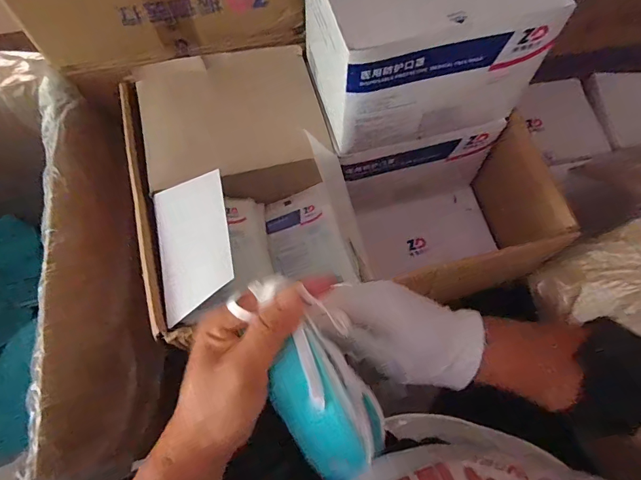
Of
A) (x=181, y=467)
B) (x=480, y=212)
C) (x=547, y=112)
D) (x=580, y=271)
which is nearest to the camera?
(x=181, y=467)

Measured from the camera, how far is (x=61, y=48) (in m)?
0.605

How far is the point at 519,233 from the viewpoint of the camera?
0.701 metres

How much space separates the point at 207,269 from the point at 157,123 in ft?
0.812

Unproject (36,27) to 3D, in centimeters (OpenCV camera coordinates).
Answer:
(-39.8, -29.8, 57.8)

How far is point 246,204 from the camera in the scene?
0.629 meters

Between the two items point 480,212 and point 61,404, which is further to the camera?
point 480,212

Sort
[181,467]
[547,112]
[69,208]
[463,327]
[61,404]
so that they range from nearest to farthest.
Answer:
[181,467]
[463,327]
[61,404]
[69,208]
[547,112]

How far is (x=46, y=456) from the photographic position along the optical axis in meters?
0.447

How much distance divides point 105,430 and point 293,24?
0.627 meters

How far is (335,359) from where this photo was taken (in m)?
0.241

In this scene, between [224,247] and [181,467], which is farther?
[224,247]

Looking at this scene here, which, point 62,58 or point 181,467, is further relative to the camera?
point 62,58

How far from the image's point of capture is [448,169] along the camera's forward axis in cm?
77.8

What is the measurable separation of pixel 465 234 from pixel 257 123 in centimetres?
42.4

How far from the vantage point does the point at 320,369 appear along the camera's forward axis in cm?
23.4

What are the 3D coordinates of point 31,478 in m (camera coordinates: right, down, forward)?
(-0.303, 0.249, 0.431)

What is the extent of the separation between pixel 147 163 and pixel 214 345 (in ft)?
1.389

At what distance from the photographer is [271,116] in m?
0.664

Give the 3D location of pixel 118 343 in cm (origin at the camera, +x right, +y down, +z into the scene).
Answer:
(-27.4, 14.1, 56.4)

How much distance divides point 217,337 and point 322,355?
62 mm

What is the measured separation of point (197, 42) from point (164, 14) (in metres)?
0.059

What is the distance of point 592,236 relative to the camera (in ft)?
2.057
